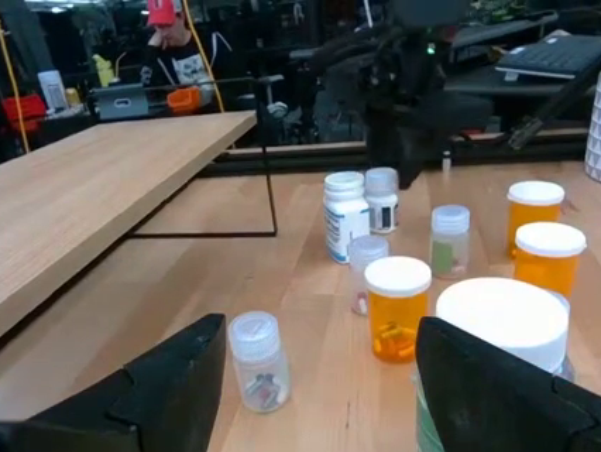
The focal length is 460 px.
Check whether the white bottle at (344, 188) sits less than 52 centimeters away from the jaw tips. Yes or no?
yes

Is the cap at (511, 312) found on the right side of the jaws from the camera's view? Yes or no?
yes

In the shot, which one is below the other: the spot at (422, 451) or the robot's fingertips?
the spot at (422, 451)

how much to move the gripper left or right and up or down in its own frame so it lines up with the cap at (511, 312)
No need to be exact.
8 centimeters to the right, then 3 centimeters down

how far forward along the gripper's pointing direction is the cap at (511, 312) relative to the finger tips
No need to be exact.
7 centimeters

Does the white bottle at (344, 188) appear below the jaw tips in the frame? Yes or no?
no

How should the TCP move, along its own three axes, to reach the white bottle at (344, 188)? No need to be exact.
5 centimeters to the right, then 3 centimeters down, then 35 centimeters forward

